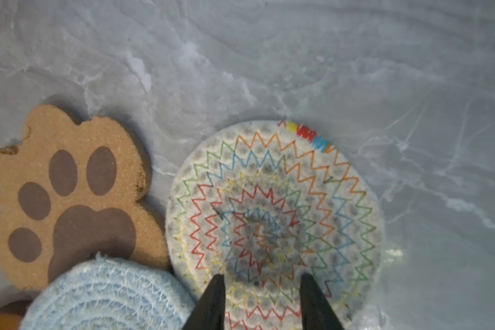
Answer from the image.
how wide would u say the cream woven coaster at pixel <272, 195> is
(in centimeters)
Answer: 10.0
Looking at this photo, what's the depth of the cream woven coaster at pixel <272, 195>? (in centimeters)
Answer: 10.1
